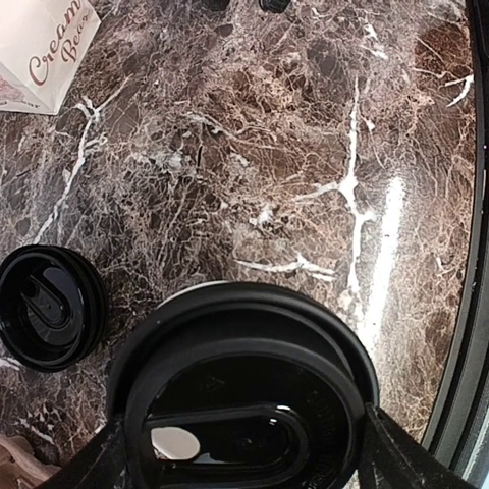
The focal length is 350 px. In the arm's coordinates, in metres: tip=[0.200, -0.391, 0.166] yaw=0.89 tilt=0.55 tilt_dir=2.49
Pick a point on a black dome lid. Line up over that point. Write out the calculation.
Black dome lid: pixel (240, 398)
Where the gripper would land: (250, 431)
Gap right in the picture ≈ -0.002 m
Gap up in the picture ≈ 0.014 m
Picture right, in the arm's axes = (cos(yaw), sin(yaw)) = (cos(0.89), sin(0.89)) = (0.629, 0.777)
Picture up, in the arm's axes = (-sin(yaw), cos(yaw)) = (-0.777, 0.629)
Move = gap right · picture right + gap up · picture up = -0.002 · (0.629, 0.777) + 0.014 · (-0.777, 0.629) = (-0.012, 0.007) m
Goal = tip + move = (0.200, -0.391) + (-0.012, 0.007) = (0.188, -0.384) m
Length of the move = √((-0.012)² + 0.007²) = 0.014 m
Lined up to begin with (within 0.02 m)? 0.014 < 0.02, so yes
